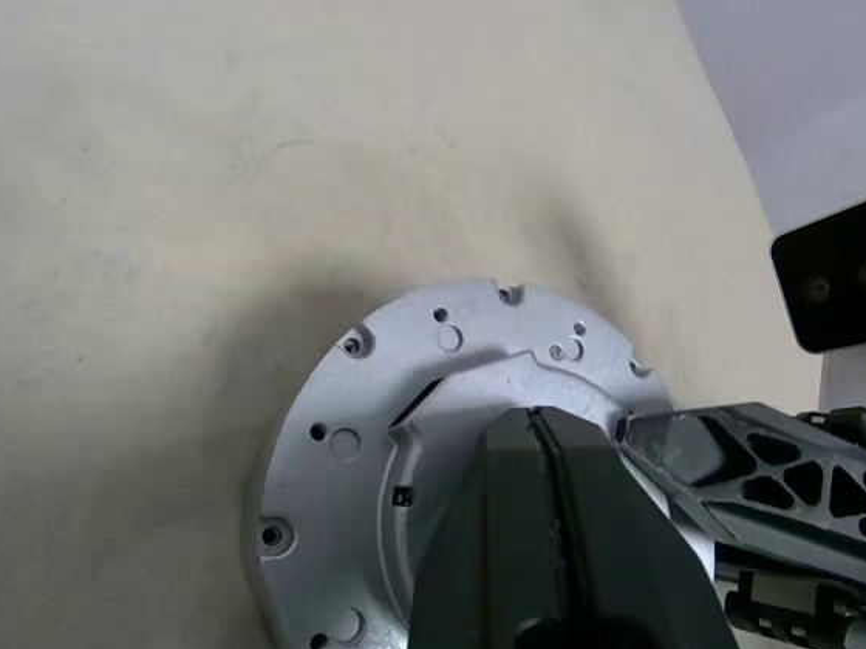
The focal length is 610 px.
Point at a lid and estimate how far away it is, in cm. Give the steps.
Pixel: (433, 363)
Edge pixels: (278, 648), (564, 299)
Size in pixels = sqrt((564 - 278)^2 + (648 - 299)^2) = 451 px
Real size ≈ 8.9 cm
Depth = focal length * real size / size in pixels = 610 * 8.9 / 451 = 12.0 cm
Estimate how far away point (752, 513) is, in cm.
10.9
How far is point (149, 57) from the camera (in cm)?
13.6
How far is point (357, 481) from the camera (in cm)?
10.5
